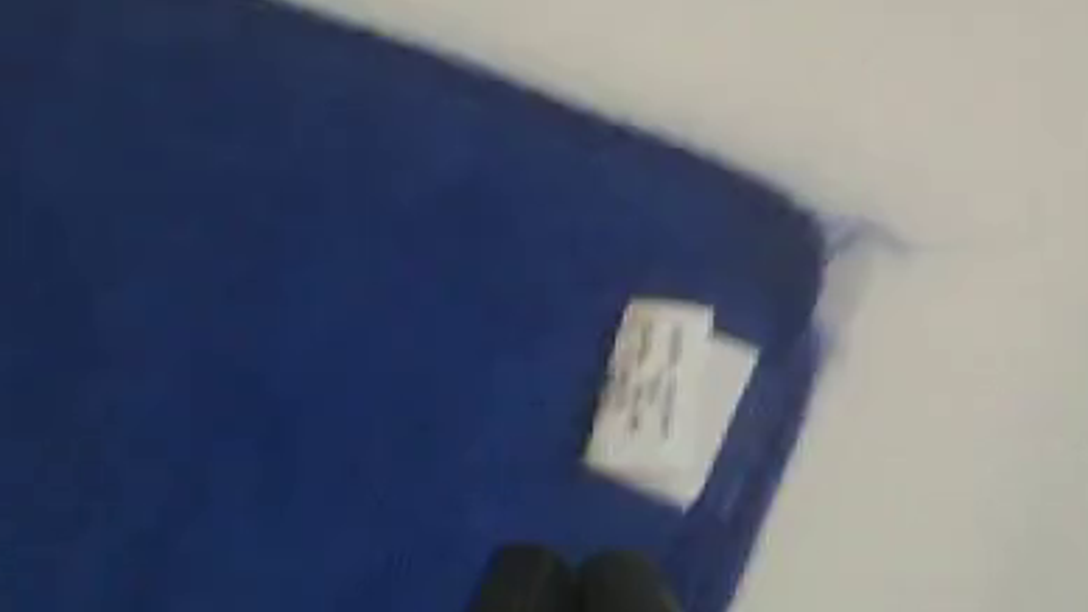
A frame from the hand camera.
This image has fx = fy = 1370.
1. Direction check: does moving the cloth at 144,319 to the white tag mean going left or right in the image?
right
2. Is the white tag less wide than 3.2 cm?
Yes.
